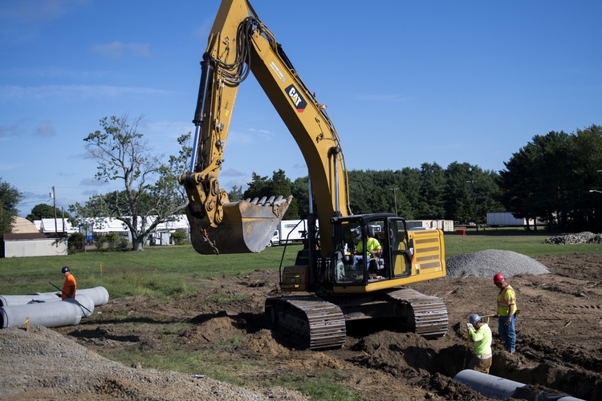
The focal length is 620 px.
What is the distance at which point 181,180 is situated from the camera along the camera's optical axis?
11.8 m

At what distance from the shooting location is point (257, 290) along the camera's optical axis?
25243 mm

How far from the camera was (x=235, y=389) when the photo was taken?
8281 mm

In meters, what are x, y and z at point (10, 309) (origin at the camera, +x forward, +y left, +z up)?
(16.18, 7.35, -2.78)

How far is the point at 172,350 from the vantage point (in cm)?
1302

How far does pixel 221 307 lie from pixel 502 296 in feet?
36.4

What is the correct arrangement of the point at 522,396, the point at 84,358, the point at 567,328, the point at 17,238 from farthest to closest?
the point at 17,238
the point at 567,328
the point at 84,358
the point at 522,396

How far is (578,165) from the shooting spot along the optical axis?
7327cm

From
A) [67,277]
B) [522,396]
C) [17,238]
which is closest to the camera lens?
[522,396]

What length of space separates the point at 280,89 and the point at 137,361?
20.6ft

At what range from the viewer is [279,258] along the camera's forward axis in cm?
4312

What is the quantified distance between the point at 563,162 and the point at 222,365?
73.3 metres

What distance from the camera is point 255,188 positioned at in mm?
70839

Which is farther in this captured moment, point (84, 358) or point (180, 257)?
point (180, 257)

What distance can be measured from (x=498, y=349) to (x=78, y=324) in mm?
11482

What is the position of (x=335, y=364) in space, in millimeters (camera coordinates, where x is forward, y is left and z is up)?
(11367, -646, -3019)

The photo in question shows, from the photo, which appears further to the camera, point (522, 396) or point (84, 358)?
point (84, 358)

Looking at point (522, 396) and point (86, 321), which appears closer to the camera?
point (522, 396)

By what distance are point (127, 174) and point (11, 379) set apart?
52337mm

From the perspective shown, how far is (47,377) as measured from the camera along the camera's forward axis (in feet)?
27.0

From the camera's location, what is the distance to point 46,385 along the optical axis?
7716mm

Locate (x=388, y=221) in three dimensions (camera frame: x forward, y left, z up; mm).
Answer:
(12524, -1796, -435)

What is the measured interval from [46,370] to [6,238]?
66.8 m
